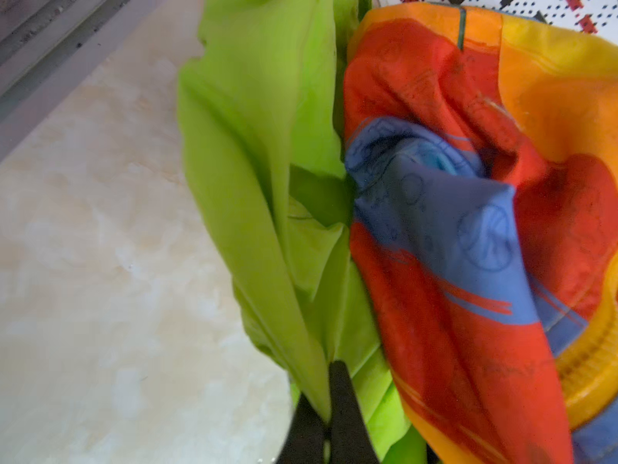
Seen from the camera, the spot at pixel (40,234) lies at a depth of 0.15 meters.
The distance from the camera to the spot at pixel (104,276) comes out to 0.16 meters.
The 3D distance between the spot at pixel (145,233) and the spot at pixel (104,276) comes to 0.03 meters.
By my estimate, the spot at pixel (116,160) is 0.16 meters from the camera.
The range from the camera to the spot at pixel (217,320) is 0.18 meters.
